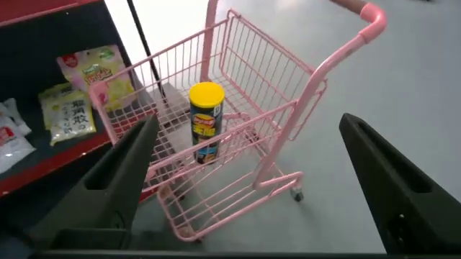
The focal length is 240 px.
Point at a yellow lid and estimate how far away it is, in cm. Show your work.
Pixel: (207, 91)
Edge pixels: (189, 95), (224, 95)
Size in pixels = 224 - 189 = 35 px
Actual size ~ 6.5 cm
Depth = focal length * actual size / size in pixels = 240 * 6.5 / 35 = 44.6 cm
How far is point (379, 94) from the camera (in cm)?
155.5
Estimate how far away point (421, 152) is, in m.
1.323
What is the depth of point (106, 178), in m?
0.087
